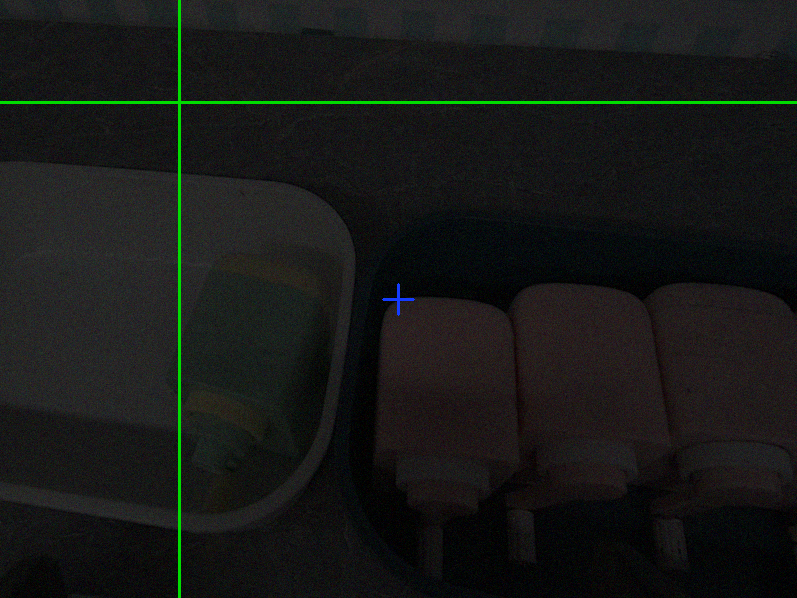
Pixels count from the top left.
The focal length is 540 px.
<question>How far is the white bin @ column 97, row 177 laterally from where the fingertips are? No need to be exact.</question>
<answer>Left: 128 mm.</answer>
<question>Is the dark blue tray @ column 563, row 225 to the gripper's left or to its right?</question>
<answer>Right.</answer>
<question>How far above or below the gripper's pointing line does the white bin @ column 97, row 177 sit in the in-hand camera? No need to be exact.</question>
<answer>Up: 7 mm.</answer>
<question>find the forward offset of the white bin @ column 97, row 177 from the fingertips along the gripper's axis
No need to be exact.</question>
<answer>233 mm.</answer>
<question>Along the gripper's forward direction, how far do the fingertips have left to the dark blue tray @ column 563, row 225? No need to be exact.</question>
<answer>188 mm.</answer>
